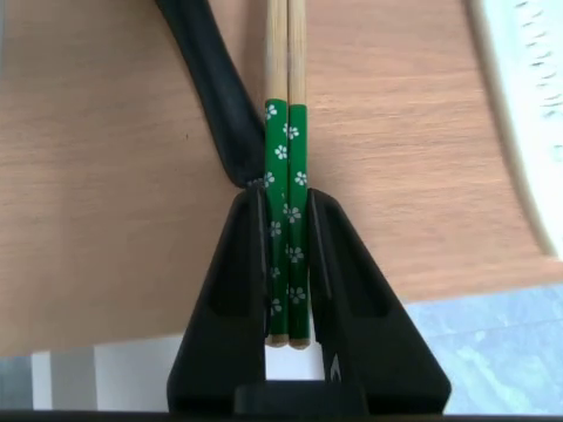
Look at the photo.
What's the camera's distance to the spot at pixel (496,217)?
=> 172 mm
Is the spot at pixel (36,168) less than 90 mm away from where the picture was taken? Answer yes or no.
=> no
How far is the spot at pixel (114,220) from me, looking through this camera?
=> 148 mm
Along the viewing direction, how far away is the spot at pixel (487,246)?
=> 169 mm
